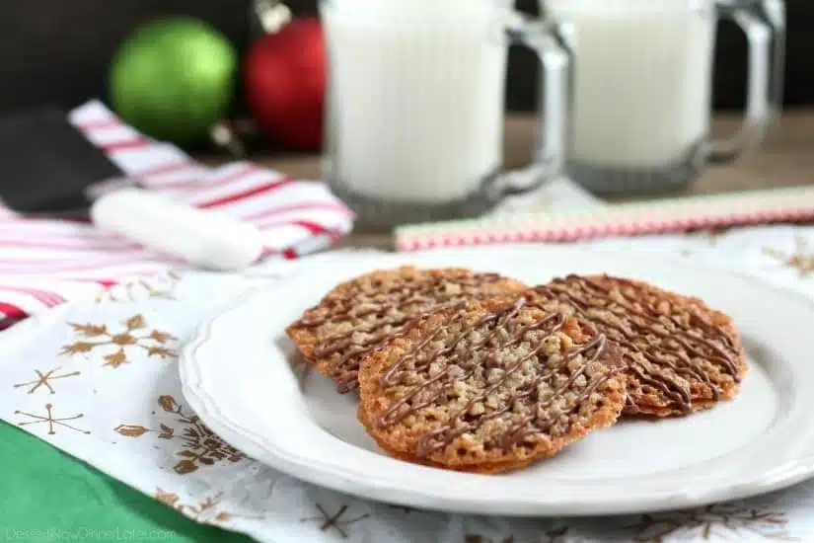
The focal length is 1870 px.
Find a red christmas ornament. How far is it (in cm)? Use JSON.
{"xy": [288, 83], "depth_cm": 89.6}
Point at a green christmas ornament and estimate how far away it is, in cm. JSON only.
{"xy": [174, 79], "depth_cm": 88.5}
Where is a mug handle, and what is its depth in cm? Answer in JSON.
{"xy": [548, 105], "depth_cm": 78.4}
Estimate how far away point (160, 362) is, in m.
0.637
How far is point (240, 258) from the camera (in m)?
0.716
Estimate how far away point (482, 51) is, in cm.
77.2
